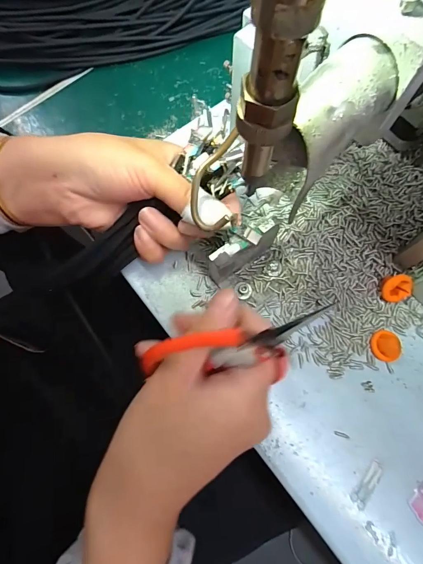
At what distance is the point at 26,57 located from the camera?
304 mm

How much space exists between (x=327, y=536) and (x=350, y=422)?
0.065 meters

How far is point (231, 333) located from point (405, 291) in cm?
15.1

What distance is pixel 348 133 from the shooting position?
0.439 feet

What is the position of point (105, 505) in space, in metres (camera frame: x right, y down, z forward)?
(-0.050, 0.106, 0.156)

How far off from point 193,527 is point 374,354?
0.282 metres

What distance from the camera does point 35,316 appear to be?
411 millimetres

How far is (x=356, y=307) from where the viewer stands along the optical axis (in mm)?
228

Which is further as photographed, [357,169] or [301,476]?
[357,169]

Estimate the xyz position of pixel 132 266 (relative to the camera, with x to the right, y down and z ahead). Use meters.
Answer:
(-0.057, -0.011, 0.238)

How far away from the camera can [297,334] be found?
8.81 inches

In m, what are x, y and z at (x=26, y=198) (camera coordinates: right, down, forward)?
(-0.112, -0.050, 0.200)

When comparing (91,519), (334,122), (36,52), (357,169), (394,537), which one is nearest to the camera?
(334,122)

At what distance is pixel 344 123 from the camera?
0.129m

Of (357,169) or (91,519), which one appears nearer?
(91,519)

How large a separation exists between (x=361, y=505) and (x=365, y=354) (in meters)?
0.089

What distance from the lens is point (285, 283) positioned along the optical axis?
0.232m

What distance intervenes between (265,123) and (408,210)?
0.633 feet

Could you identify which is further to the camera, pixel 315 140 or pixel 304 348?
pixel 304 348

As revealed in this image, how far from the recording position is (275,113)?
3.97 inches

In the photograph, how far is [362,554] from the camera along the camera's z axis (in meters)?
0.187

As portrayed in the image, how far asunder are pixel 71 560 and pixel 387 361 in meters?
0.217

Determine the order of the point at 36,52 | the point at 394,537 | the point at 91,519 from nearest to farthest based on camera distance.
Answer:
the point at 91,519 → the point at 394,537 → the point at 36,52
